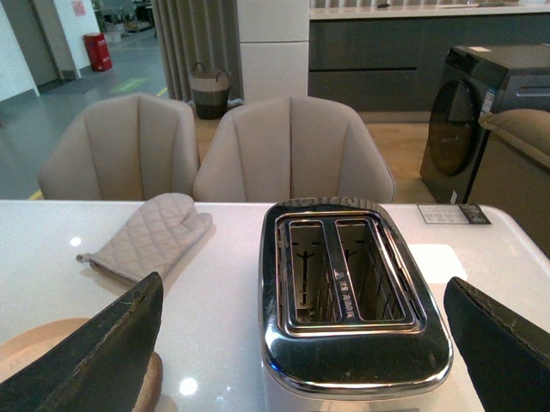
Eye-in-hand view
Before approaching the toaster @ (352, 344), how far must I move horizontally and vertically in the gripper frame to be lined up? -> Right: 5 centimeters / down: 15 centimeters
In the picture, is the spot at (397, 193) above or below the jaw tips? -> Above
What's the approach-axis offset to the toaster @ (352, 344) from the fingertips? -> Around 10 centimeters
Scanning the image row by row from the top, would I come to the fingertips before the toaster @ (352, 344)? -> Yes
